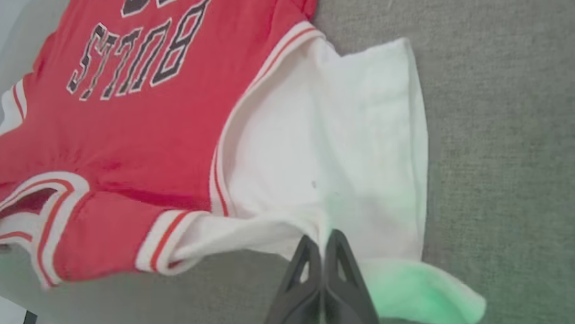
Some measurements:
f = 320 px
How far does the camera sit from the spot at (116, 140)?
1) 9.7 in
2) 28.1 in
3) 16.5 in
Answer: 1
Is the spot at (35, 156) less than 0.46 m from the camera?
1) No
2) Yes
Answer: 2
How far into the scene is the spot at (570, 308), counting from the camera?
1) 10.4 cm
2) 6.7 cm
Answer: 1
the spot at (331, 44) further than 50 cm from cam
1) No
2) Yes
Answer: 1
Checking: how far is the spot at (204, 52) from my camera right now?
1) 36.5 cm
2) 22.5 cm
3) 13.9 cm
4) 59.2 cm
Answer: 2
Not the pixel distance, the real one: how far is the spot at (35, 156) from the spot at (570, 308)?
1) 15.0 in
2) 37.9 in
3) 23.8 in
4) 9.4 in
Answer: 1
